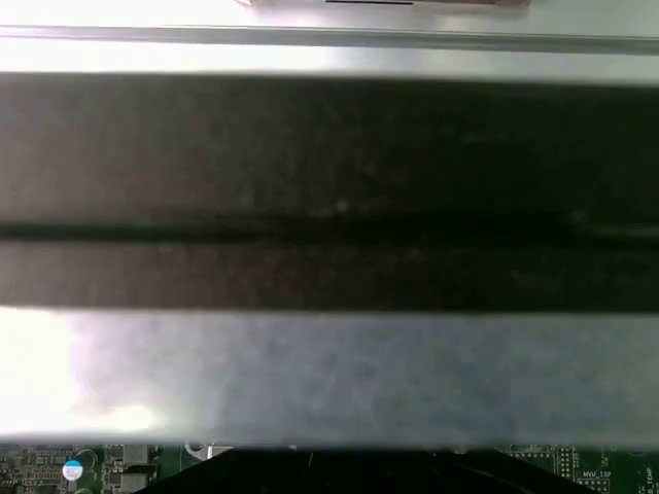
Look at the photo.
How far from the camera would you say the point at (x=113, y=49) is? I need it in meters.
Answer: 0.201
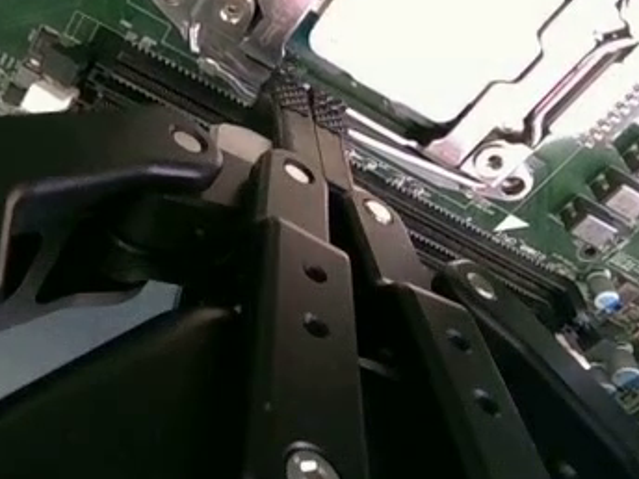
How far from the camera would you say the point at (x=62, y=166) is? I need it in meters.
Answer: 0.090
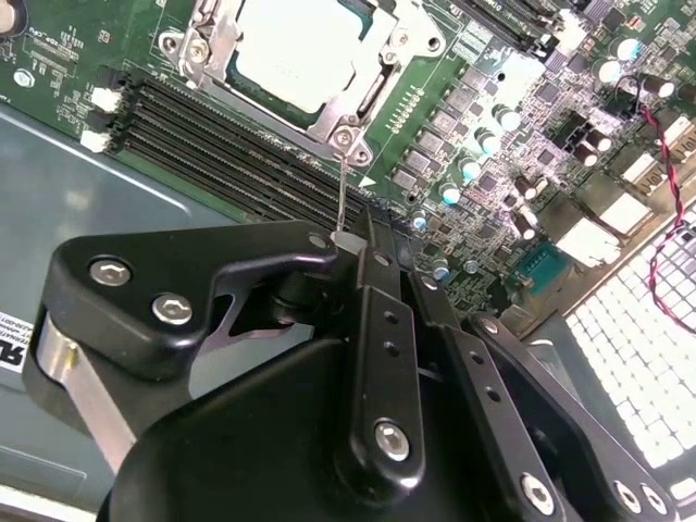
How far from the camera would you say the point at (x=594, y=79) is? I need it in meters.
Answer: 0.180
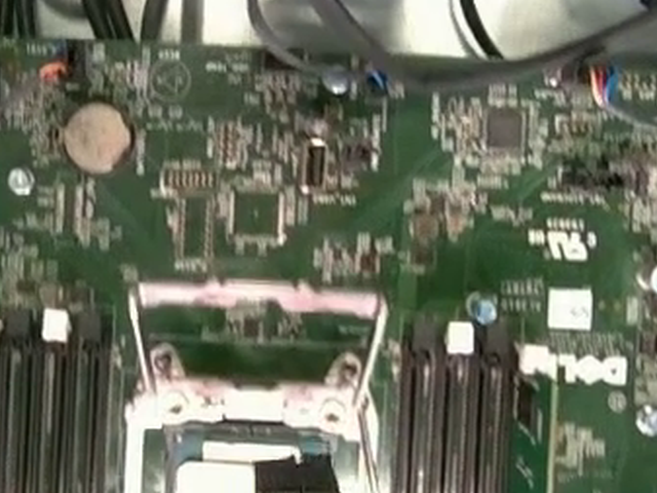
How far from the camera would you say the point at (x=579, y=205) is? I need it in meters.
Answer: 0.242
